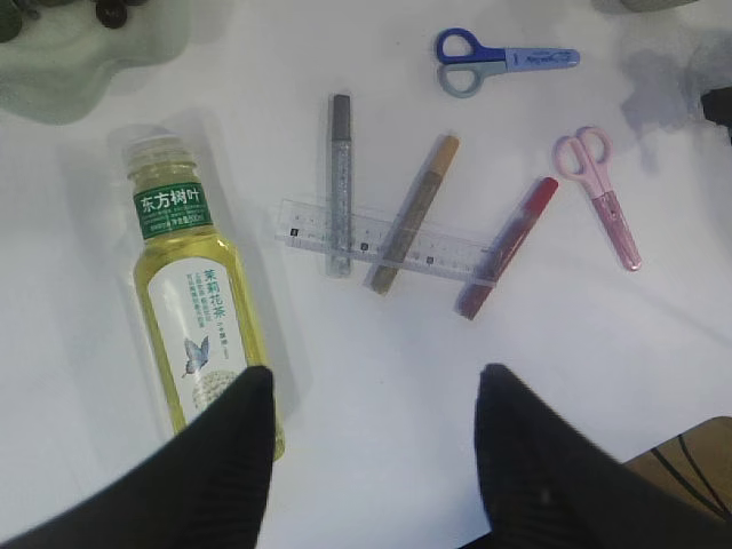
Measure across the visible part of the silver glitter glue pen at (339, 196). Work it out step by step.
Physical span ≈ 13.0 cm
Endpoints: (338, 277), (341, 95)
Span in the image = √((341 − 338)² + (277 − 95)²) = 182 px
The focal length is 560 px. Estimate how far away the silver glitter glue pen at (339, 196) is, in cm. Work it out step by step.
Distance = focal length × physical span / span in the image = 560 × 13.0 / 182 = 40.0 cm
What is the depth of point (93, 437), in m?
0.36
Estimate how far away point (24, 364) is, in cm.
35.1
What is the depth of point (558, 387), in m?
0.45
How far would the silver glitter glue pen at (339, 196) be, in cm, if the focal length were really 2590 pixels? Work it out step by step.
Distance = focal length × physical span / span in the image = 2590 × 13.0 / 182 = 185.0 cm
